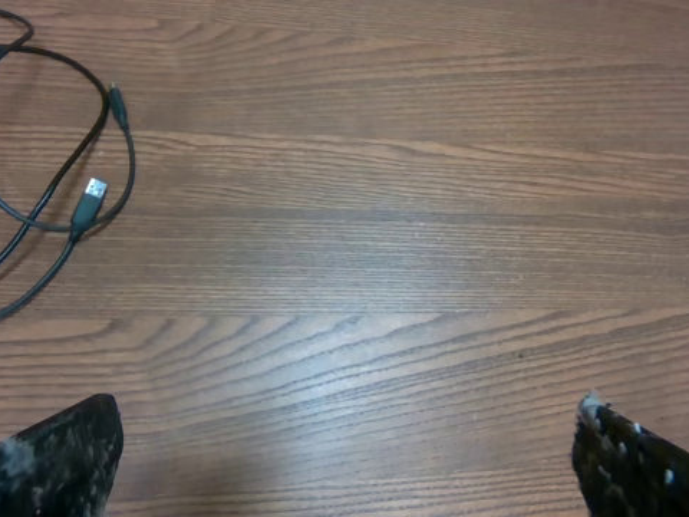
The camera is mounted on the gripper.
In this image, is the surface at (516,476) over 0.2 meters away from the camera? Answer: Yes.
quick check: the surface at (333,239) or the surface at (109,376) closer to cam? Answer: surface at (109,376)
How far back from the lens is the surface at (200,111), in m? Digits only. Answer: 0.41
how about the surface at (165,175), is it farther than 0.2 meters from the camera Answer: Yes.
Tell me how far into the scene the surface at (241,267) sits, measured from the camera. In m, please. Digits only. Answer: 0.37
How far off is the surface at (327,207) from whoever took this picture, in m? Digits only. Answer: 0.40
